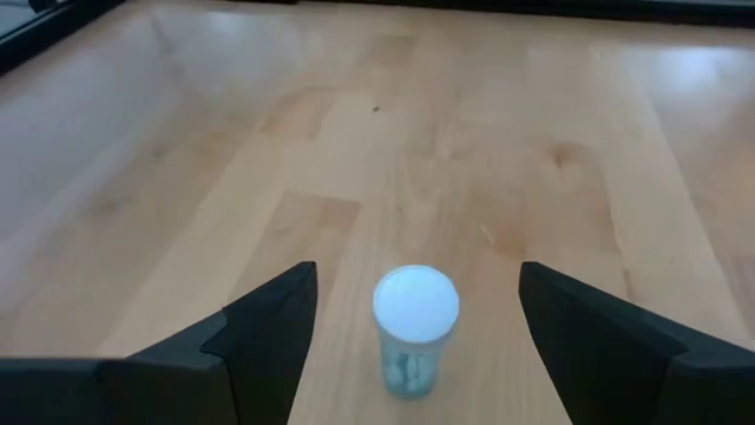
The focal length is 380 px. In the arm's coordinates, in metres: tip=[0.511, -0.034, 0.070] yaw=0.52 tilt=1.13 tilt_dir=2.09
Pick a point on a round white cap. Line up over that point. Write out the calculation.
Round white cap: at (414, 327)
Spot straight below the gripper: (414, 297)
Error right in the image ≈ -0.001 m
Error up in the image ≈ -0.009 m
Image right, in the arm's axes = (cos(yaw), sin(yaw)) = (cos(0.52), sin(0.52)) = (0.868, 0.497)
Image up, in the arm's axes = (-sin(yaw), cos(yaw)) = (-0.497, 0.868)
Move = error right × image right + error up × image up = -0.001 × (0.868, 0.497) + (-0.009) × (-0.497, 0.868) = (0.004, -0.008) m
Goal = tip + move = (0.511, -0.034) + (0.004, -0.008) = (0.515, -0.042) m
Length of the move = √(0.004² + (-0.008)²) = 0.009 m
Lined up before moving (within 0.02 m)? 0.009 < 0.02, so yes
